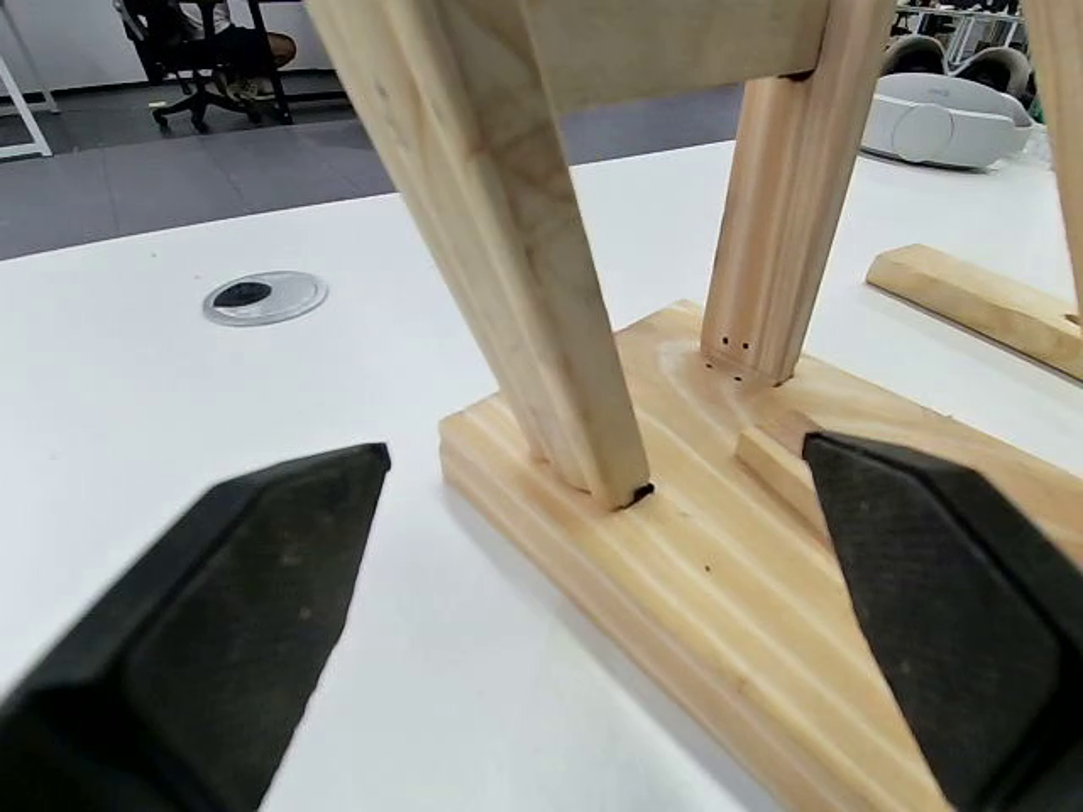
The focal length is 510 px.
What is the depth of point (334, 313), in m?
0.278
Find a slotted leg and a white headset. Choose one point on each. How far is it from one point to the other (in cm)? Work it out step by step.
Slotted leg: at (799, 131), depth ~ 15.7 cm
White headset: at (960, 119), depth ~ 51.0 cm
Gap in the image plane ~ 39.0 cm
Depth gap = 51.0 - 15.7 = 35.3 cm
Total distance = sqrt(gap in the image plane**2 + depth gap**2) = sqrt(39.0**2 + 35.3**2) = 52.6 cm
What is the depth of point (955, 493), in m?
0.063
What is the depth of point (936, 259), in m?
0.330
